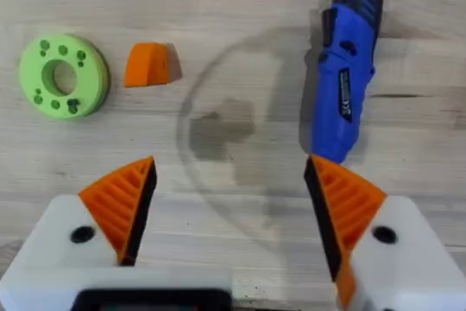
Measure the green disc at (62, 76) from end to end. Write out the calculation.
Actual size: about 9.2 cm
Edge pixels: (19, 76), (108, 76)
Size in pixels = 108 - 19 = 89 px
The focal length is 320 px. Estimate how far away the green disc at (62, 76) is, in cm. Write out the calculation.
Distance from the camera = focal length * actual size / size in pixels = 320 * 9.2 / 89 = 33.1 cm
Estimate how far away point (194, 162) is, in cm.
36.6
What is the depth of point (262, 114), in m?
0.349
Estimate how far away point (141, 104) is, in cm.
35.3
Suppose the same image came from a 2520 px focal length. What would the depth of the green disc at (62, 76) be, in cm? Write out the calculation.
Distance from the camera = focal length * actual size / size in pixels = 2520 * 9.2 / 89 = 260.5 cm
